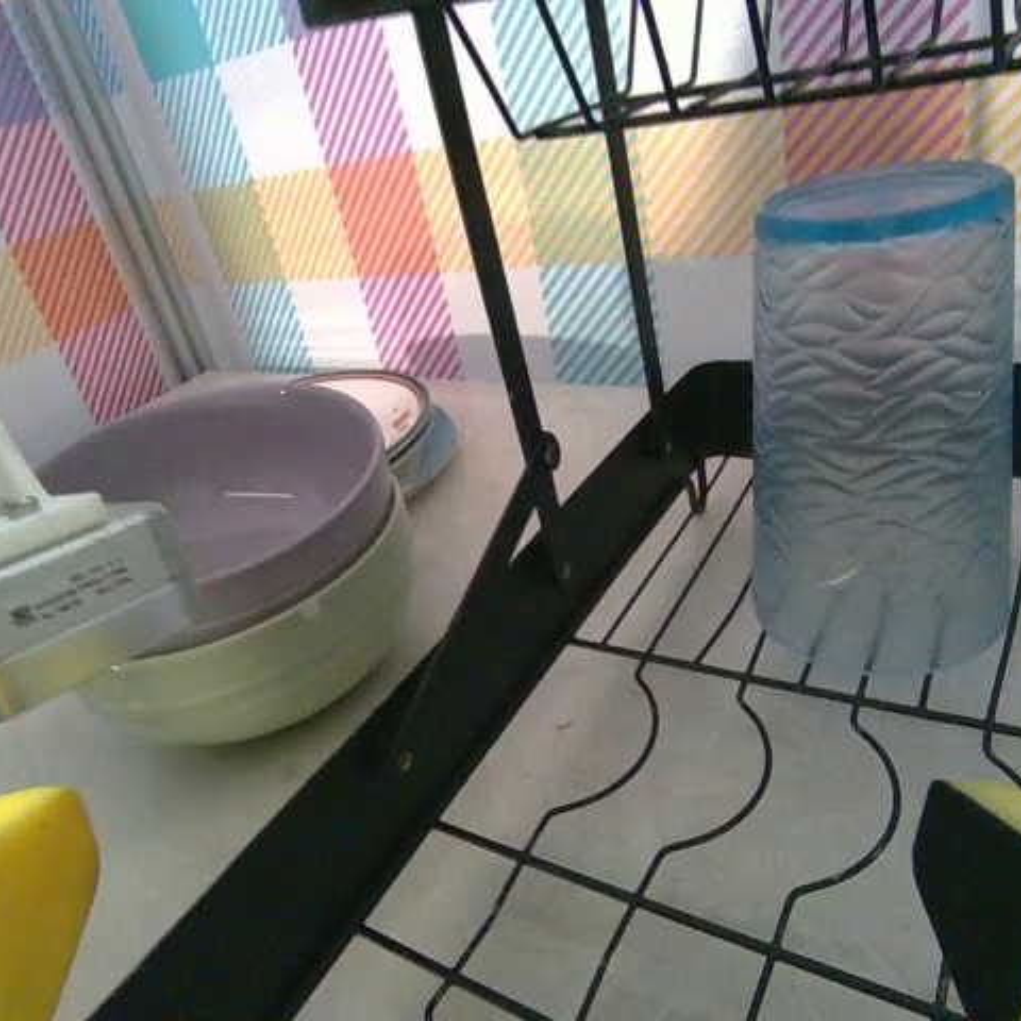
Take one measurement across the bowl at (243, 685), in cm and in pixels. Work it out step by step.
True span ≈ 11.6 cm
Edge pixels: (140, 733), (408, 573)
Span in pixels = √((408 - 140)² + (733 - 573)²) = 312 px
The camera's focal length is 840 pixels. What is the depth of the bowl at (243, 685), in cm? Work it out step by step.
Distance from the camera = focal length · true span / span in pixels = 840 · 11.6 / 312 = 31.2 cm
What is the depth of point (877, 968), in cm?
21.3
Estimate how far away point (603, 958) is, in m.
0.23
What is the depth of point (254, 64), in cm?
63.1
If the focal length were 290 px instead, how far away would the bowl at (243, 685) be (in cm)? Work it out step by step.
Distance from the camera = focal length · true span / span in pixels = 290 · 11.6 / 312 = 10.8 cm
